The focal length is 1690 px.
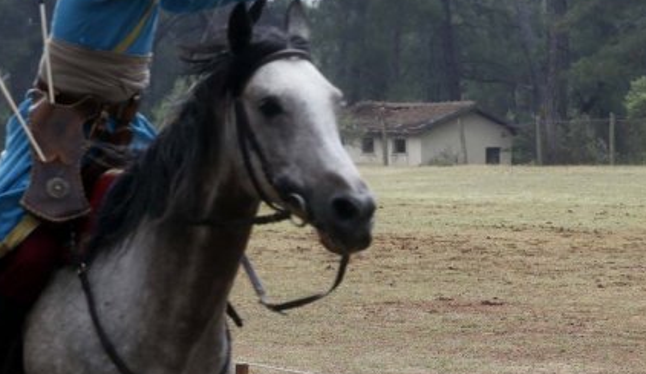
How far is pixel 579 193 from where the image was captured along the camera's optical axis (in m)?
32.3

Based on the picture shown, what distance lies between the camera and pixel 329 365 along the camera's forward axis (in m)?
13.0

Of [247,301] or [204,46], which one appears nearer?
[204,46]

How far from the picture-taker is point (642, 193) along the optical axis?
31.8 meters

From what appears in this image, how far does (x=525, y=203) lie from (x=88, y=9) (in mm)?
24596

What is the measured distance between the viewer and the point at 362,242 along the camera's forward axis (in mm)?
4415

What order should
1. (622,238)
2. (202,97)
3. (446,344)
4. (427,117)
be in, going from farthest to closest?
(427,117) > (622,238) > (446,344) > (202,97)

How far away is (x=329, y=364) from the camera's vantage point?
13.1m

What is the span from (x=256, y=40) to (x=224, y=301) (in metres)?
0.83

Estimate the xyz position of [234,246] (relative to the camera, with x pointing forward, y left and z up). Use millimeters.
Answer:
(5164, 268, -179)

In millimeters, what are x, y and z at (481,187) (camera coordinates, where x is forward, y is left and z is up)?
(35839, -3357, -15)

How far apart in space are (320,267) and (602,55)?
136 feet

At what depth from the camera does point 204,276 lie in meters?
5.18

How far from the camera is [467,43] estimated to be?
7496 cm

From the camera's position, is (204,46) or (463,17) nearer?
(204,46)

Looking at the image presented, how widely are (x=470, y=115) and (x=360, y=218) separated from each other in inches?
2449

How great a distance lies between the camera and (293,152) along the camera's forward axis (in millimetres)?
4710

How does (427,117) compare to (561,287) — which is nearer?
(561,287)

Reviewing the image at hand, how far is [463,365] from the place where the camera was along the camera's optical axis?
517 inches

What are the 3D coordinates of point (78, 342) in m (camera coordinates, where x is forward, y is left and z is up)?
(5.25, 0.75, -0.48)

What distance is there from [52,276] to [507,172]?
3889cm

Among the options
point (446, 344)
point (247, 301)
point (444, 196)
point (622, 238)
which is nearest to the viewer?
point (446, 344)

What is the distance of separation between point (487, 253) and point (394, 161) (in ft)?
146
